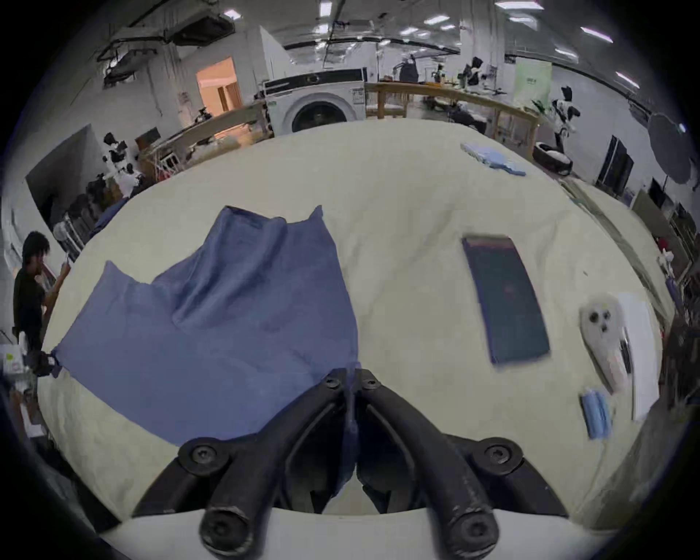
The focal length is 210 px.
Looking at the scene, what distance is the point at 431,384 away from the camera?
5.71 inches

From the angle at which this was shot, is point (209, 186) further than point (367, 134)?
No

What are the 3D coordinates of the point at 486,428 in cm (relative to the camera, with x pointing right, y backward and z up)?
(10.9, -11.4, -11.9)

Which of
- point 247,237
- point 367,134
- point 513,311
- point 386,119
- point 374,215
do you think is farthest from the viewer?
point 386,119

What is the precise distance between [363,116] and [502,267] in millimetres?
1309

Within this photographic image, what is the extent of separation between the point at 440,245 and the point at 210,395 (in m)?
0.288

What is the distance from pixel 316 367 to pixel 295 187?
1.034ft

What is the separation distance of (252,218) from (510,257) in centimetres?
34.2

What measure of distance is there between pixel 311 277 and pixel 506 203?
351 mm

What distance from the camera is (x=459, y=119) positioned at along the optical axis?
273.9 cm

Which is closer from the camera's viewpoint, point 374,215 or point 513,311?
point 513,311

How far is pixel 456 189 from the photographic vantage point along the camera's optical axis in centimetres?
30.9

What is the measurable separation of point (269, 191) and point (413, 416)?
0.401 metres

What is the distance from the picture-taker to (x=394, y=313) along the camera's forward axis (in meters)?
0.186

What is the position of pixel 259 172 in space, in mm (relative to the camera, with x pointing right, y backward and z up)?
(-217, -422, 257)

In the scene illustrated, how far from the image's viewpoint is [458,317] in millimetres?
176

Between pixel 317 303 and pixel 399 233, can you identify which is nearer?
pixel 317 303

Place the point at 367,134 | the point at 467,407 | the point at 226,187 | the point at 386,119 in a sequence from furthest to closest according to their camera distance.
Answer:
the point at 386,119, the point at 367,134, the point at 226,187, the point at 467,407

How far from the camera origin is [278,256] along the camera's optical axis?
8.64 inches

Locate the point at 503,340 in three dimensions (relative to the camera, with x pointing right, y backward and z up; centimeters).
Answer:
(14.5, -15.5, -5.7)

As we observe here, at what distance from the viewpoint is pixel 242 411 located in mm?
133

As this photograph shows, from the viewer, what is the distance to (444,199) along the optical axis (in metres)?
0.288

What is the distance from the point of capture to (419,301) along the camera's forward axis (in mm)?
190
